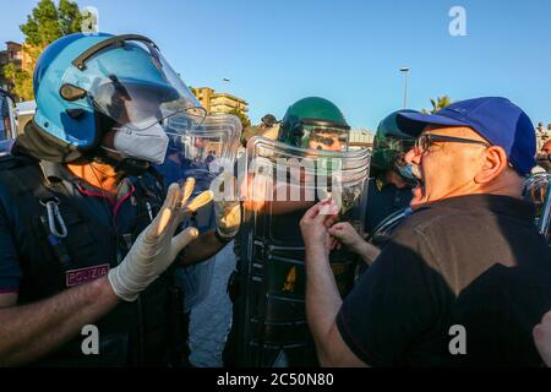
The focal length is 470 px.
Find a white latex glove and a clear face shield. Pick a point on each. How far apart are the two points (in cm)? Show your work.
White latex glove: at (157, 243), depth: about 83.7 cm
Clear face shield: at (134, 93), depth: about 97.9 cm
Gap in the image plane: about 30.7 cm
Depth gap = 97.9 - 83.7 = 14.2 cm
Total distance = sqrt(gap in the image plane^2 + depth gap^2) = sqrt(30.7^2 + 14.2^2) = 33.8 cm
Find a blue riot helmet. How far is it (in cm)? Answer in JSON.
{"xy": [108, 90], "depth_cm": 95.0}
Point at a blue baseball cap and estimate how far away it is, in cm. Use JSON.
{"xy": [486, 125], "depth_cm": 84.2}
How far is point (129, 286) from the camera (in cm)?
81.3
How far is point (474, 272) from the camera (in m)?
0.72
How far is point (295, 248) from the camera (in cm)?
103.7
